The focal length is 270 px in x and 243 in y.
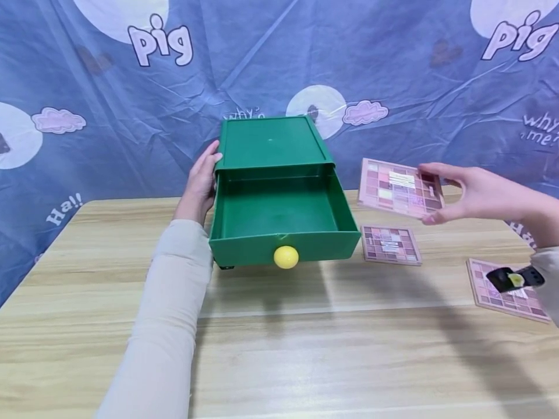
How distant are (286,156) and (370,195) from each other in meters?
0.161

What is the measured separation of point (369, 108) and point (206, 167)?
0.375 m

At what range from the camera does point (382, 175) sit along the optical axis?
0.382 metres

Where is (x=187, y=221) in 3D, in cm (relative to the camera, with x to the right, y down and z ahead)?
(-12.8, 1.9, 37.1)

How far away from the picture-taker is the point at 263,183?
480 millimetres

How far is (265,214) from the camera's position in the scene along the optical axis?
0.436 m

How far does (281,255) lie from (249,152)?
0.704 feet

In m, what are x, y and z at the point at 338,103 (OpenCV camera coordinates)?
(0.121, -0.242, 0.560)

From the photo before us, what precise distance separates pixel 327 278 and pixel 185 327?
0.289 m

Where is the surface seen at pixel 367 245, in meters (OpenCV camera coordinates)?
(0.180, 0.081, 0.557)

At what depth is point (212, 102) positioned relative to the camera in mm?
529

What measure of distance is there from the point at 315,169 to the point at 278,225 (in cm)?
14.6

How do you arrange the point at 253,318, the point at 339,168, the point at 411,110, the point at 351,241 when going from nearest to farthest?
the point at 351,241 < the point at 253,318 < the point at 411,110 < the point at 339,168

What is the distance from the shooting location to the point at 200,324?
1.421 feet

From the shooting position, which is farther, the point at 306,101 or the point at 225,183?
the point at 306,101

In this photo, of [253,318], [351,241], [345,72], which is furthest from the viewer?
[345,72]

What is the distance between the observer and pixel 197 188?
41.0cm

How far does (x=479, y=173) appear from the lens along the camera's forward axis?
30.6 centimetres

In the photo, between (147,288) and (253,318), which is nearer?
(147,288)

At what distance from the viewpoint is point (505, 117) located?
1.880 feet

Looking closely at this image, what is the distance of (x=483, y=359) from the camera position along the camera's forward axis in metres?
0.397

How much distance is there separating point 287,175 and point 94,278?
0.427 m

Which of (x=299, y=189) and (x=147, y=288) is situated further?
(x=299, y=189)
